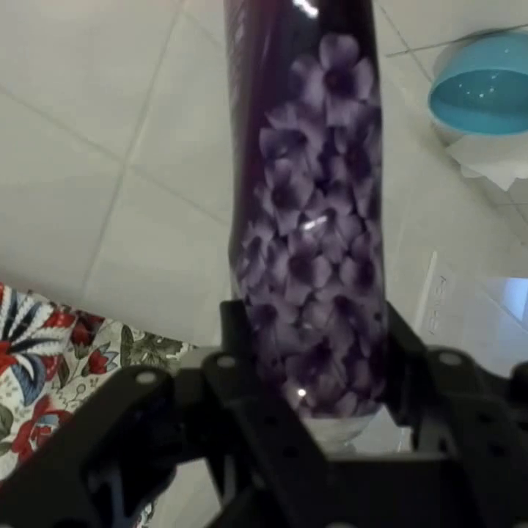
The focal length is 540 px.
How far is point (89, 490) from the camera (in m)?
0.089
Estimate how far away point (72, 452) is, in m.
0.095
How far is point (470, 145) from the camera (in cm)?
56.5
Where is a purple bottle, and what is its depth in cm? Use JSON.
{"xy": [304, 248], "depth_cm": 14.1}
